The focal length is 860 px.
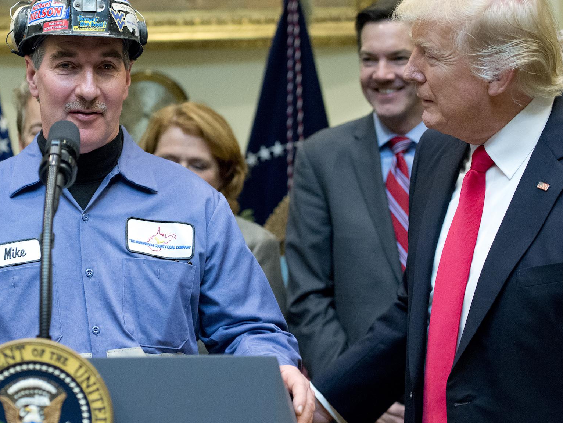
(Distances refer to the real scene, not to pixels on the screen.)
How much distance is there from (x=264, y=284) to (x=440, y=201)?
55 cm

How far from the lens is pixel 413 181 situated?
7.72 ft

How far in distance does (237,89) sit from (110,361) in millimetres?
4434

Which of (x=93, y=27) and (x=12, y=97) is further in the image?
(x=12, y=97)

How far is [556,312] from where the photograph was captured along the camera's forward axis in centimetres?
180

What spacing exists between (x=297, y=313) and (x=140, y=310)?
1.25 m

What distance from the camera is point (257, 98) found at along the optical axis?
17.5ft

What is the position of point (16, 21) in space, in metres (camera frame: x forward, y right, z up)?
(1.78, -0.55, 0.40)

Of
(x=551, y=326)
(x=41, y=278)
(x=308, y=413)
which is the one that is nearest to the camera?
(x=41, y=278)

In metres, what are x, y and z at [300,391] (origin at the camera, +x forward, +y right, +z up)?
(1.52, 0.03, -0.32)

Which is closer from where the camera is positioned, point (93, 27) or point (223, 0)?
point (93, 27)

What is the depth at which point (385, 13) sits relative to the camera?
3189mm

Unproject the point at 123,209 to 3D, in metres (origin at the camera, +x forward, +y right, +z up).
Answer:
(1.76, -0.32, 0.00)

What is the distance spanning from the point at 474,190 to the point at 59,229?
960 millimetres

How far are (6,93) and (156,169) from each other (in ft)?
12.4

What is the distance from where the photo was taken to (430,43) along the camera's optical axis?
2.03m

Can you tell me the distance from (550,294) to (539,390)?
0.21 m

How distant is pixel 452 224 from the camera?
2.05 metres

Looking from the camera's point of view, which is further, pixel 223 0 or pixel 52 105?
pixel 223 0

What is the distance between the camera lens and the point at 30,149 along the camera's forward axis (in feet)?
6.05

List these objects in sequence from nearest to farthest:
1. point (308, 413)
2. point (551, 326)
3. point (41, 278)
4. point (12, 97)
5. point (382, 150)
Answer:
1. point (41, 278)
2. point (308, 413)
3. point (551, 326)
4. point (382, 150)
5. point (12, 97)

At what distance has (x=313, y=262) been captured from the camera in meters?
2.91

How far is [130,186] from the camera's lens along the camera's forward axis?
181 cm
